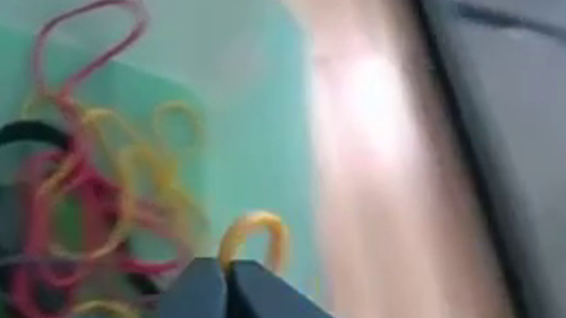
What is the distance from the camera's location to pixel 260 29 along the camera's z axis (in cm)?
33.3

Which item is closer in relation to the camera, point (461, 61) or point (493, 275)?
point (493, 275)

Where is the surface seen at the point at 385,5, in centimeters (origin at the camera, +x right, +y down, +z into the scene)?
(6.6, -10.2, 48.8)

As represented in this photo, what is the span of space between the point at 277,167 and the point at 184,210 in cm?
5.3

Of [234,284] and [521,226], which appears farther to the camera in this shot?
[521,226]

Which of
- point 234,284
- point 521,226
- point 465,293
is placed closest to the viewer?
point 234,284

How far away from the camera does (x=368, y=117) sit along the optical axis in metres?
0.426

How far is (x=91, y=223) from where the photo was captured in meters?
0.268

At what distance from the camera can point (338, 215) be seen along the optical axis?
378 mm

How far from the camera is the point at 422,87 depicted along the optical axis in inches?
18.56

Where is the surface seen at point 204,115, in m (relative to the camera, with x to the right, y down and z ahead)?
(-0.040, -0.021, 0.352)

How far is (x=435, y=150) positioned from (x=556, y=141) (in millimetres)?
1872

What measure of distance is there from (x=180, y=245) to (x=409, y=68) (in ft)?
0.782

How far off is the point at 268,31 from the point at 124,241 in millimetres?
122

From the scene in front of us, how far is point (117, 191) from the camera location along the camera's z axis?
279 mm

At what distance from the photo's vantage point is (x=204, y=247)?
0.311 m

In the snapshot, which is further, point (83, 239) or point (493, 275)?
point (493, 275)

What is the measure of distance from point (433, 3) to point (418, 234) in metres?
0.176

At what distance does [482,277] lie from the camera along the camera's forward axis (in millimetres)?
421

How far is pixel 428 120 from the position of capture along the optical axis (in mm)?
459

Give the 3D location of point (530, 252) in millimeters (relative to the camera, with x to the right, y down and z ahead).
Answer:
(141, 54, 434)

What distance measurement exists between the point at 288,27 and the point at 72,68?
10.1 cm

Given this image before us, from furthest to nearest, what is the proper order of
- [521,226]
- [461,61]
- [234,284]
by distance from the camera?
[461,61] > [521,226] > [234,284]
